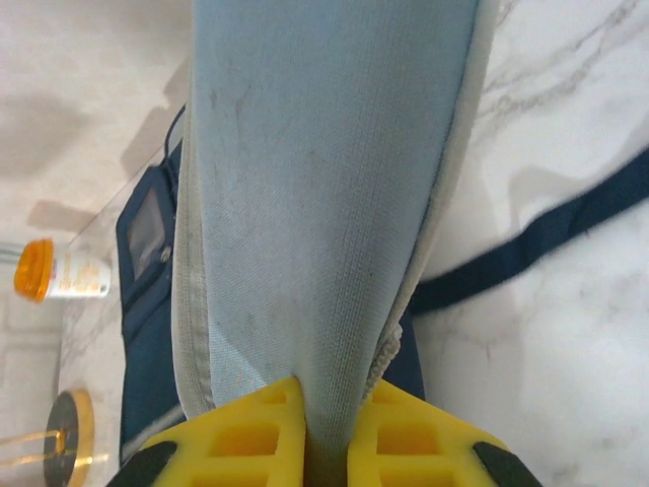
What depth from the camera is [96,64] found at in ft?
1.49

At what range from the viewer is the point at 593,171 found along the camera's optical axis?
0.22 meters

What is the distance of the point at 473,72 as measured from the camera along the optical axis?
0.07 metres

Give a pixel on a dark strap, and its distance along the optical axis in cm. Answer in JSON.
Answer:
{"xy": [548, 238], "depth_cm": 22.8}

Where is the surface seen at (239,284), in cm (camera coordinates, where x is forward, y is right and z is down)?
(10.8, -2.3, 1.0)

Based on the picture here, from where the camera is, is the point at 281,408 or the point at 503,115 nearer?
the point at 281,408

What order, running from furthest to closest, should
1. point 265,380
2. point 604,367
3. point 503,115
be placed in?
point 503,115, point 604,367, point 265,380

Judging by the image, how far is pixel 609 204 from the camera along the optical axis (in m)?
0.21

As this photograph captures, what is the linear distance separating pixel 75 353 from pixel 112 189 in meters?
0.30

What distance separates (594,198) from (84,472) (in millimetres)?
709

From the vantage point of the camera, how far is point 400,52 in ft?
0.22

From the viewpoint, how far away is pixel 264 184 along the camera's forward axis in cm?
9.6

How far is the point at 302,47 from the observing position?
0.265 ft

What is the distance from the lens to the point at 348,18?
7.1cm

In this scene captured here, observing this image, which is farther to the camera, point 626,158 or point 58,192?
point 58,192

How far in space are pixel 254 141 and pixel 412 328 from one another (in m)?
0.19

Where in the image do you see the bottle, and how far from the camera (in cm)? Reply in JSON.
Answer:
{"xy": [56, 274], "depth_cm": 57.8}

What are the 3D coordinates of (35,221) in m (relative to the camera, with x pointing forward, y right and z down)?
(0.732, -0.534, -0.047)

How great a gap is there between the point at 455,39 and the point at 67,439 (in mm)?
750
